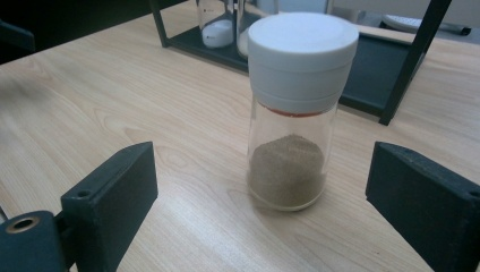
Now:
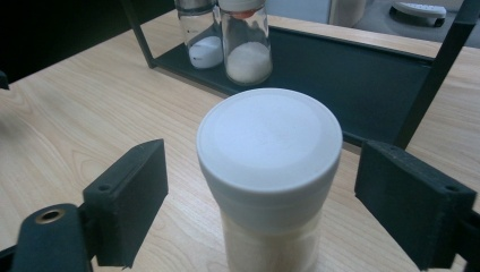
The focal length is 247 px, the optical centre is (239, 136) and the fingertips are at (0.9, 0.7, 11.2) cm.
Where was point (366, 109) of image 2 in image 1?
[361, 79]
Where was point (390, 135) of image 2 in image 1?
[382, 99]
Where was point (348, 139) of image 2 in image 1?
[346, 101]
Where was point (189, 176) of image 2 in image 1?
[206, 128]
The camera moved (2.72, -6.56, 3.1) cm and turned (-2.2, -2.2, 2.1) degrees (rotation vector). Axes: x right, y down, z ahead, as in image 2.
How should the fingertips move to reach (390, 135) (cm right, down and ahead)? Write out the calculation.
Match in image 1: (382, 99)
Lens distortion: small
With the camera's turn undone = (382, 99) rotated by (2.2, 2.2, -2.1) degrees = (394, 83)
Parallax in y = 83 - 135 = -52 px
Pixels from centre = 83 - 136 = -53 px
Depth = (focal length × move down - pixels from centre × move ahead) / parallax = (247 × (-6.56) - (-53) × 3.1) / (-52) = (-1620.32 - (-164.3)) / (-52) = -1456.02 / (-52) = 28.0 cm
Right of the camera = (x - centre x) × depth / focal length = (390 - 239) × 28.0 / 247 = 17.1 cm
Down from the camera = (y - centre y) × depth / focal length = (135 - 136) × 28.0 / 247 = -0.1 cm
From the fingertips = (right, down, depth) - fingertips = (17.1, -0.1, 28.0) - (0.9, 0.7, 11.2) = (16.2, -0.8, 16.8) cm
Between the fingers? no
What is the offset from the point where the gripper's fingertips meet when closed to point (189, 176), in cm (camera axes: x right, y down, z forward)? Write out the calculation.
Match in image 1: (206, 128)
Lens distortion: small
With the camera's turn undone = (206, 128) rotated by (2.2, 2.2, -2.1) degrees = (215, 120)
Parallax in y = 120 - 176 = -56 px
Pixels from centre = 120 - 136 = -16 px
Depth = (focal length × move down - pixels from centre × move ahead) / parallax = (247 × (-6.56) - (-16) × 3.1) / (-56) = (-1620.32 - (-49.6)) / (-56) = -1570.72 / (-56) = 28.0 cm
Right of the camera = (x - centre x) × depth / focal length = (189 - 239) × 28.0 / 247 = -5.7 cm
Down from the camera = (y - centre y) × depth / focal length = (176 - 136) × 28.0 / 247 = 4.5 cm
From the fingertips = (right, down, depth) - fingertips = (-5.7, 4.5, 28.0) - (0.9, 0.7, 11.2) = (-6.6, 3.8, 16.8) cm
Between the fingers? no
